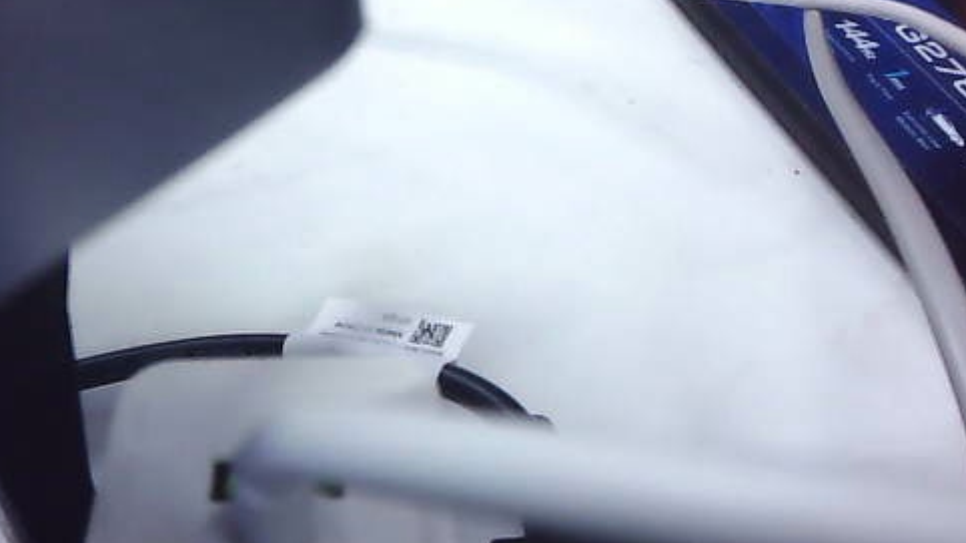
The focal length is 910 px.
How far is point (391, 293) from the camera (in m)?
0.22
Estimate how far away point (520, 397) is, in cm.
20.0
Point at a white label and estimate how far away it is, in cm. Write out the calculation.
Location: (347, 327)
Opposite edges: (309, 326), (468, 338)
Span in pixels = sqrt((468 - 309)^2 + (338 - 326)^2) = 159 px
Actual span ≈ 3.5 cm
Depth = focal length * actual span / span in pixels = 910 * 3.5 / 159 = 20.0 cm
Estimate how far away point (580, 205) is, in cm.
23.3
